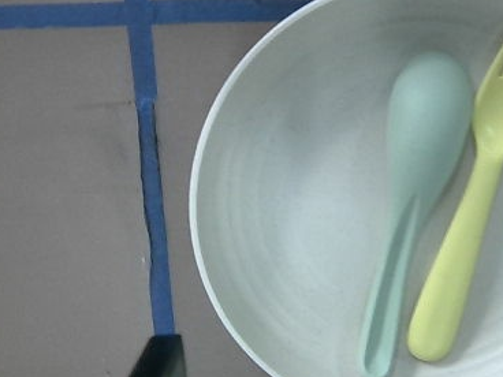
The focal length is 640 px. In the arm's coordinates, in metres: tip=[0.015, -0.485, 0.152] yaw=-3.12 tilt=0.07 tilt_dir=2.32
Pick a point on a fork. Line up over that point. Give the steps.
Fork: pixel (474, 212)
Going straight down, the gripper lands at: (338, 199)
Offset right in the image: about 0.061 m
Offset up in the image: about -0.004 m
Image right, in the arm's axes = (cos(yaw), sin(yaw)) = (cos(-3.12), sin(-3.12)) = (-1.000, -0.022)
Image up, in the arm's axes = (-sin(yaw), cos(yaw)) = (0.022, -1.000)
Move = offset right * image right + offset up * image up = 0.061 * (-1.000, -0.022) + (-0.004) * (0.022, -1.000) = (-0.061, 0.003) m
Target = tip + move = (0.015, -0.485) + (-0.061, 0.003) = (-0.046, -0.482) m
Distance to move = sqrt((-0.061)^2 + 0.003^2) = 0.061 m
Already lined up (within 0.02 m)? 0.061 >= 0.02, so no
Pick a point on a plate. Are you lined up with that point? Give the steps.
Plate: pixel (284, 212)
Going straight down, the gripper lands at: (338, 199)
Offset right in the image: about -0.024 m
Offset up in the image: about -0.004 m
Image right, in the arm's axes = (cos(yaw), sin(yaw)) = (cos(-3.12), sin(-3.12)) = (-1.000, -0.022)
Image up, in the arm's axes = (-sin(yaw), cos(yaw)) = (0.022, -1.000)
Move = offset right * image right + offset up * image up = -0.024 * (-1.000, -0.022) + (-0.004) * (0.022, -1.000) = (0.024, 0.005) m
Target = tip + move = (0.015, -0.485) + (0.024, 0.005) = (0.039, -0.480) m
Distance to move = sqrt(0.024^2 + 0.005^2) = 0.025 m
Lined up (within 0.02 m)? 0.025 >= 0.02, so no
